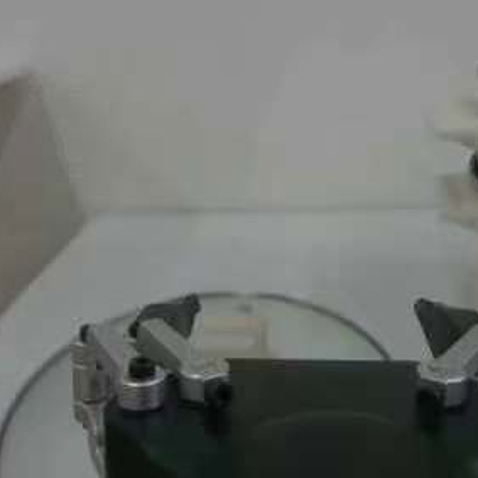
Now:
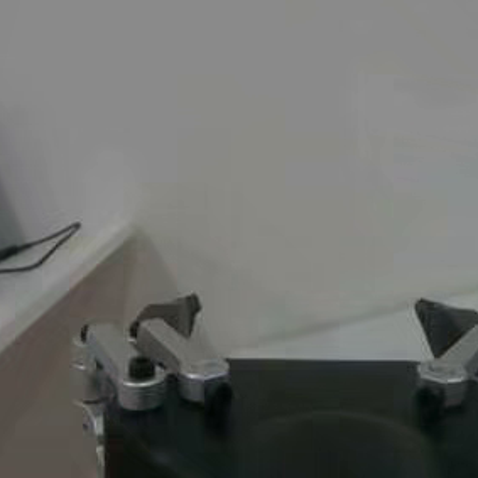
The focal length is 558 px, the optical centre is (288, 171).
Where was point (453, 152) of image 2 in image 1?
[343, 77]
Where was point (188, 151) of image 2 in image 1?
[96, 8]
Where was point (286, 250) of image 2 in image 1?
[169, 130]
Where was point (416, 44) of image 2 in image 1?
out of view
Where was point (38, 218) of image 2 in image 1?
out of view
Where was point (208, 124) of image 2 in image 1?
out of view
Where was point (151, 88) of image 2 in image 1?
out of view
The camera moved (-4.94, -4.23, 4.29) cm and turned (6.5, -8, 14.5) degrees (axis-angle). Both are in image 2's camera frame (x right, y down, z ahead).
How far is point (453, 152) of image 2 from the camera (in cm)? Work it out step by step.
Match in image 1: (343, 77)
Lens distortion: small
Without the rotation = (343, 77) rotated by (-6.5, 8, -14.5) degrees = (403, 119)
Disparity in x = 403 − 453 = -50 px
Pixels from centre = 403 − 288 = 115 px
Depth = (focal length × move right − pixels from centre × move ahead) / disparity = (558 × (-4.94) − 115 × 4.29) / (-50) = (-2756.52 − 493.35) / (-50) = -3249.87 / (-50) = 65.0 cm
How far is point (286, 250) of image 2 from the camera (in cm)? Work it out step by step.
Match in image 1: (169, 130)
Lens distortion: small
Without the rotation = (169, 130) rotated by (-6.5, 8, -14.5) degrees = (249, 214)
Disparity in x = 249 − 286 = -37 px
Pixels from centre = 249 − 288 = -39 px
Depth = (focal length × move right − pixels from centre × move ahead) / disparity = (558 × (-4.94) − (-39) × 4.29) / (-37) = (-2756.52 − (-167.31)) / (-37) = -2589.21 / (-37) = 70.0 cm
